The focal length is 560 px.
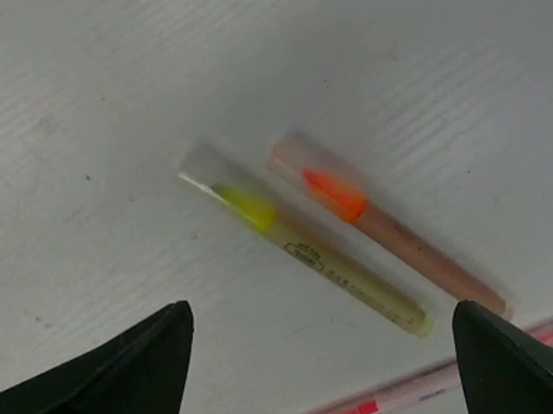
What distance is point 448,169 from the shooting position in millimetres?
210

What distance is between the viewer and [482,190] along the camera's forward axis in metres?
0.213

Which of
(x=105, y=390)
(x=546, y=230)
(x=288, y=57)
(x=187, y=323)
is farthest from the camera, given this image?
(x=546, y=230)

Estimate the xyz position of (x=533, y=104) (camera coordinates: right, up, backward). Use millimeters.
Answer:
(97, 39, -201)

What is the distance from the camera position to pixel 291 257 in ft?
0.734

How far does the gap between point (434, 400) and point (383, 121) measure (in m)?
0.130

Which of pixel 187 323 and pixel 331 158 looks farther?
pixel 331 158

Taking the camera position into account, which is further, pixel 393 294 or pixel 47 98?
pixel 393 294

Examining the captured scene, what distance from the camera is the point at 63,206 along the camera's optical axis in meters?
0.217

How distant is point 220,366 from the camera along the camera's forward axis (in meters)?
0.241

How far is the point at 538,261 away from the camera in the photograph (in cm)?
22.3

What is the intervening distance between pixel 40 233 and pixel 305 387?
0.414 feet

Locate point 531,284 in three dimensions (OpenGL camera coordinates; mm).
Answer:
(107, -33, -226)

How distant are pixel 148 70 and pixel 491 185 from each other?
135mm

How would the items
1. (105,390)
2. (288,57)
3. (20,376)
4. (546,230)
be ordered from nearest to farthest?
(105,390) → (288,57) → (546,230) → (20,376)

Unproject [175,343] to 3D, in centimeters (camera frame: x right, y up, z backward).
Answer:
(-2.4, -3.2, -13.4)

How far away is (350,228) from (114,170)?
92mm

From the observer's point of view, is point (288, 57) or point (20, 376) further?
point (20, 376)

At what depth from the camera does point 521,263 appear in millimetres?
223

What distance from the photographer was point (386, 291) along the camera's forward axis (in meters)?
0.226

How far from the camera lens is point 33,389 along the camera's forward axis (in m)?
0.093

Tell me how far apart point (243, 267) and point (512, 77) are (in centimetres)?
12.6

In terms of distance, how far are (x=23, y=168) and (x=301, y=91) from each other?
106 mm
